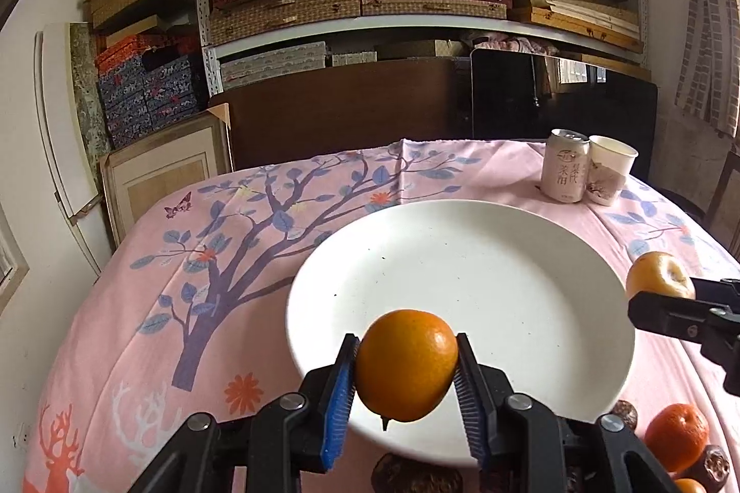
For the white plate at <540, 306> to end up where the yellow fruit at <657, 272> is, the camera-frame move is 1.3 cm right, 3.0 cm up and 12.0 cm back.
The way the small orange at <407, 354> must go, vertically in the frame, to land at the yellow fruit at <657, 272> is up.
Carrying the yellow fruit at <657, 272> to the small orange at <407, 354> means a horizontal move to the left in the frame.
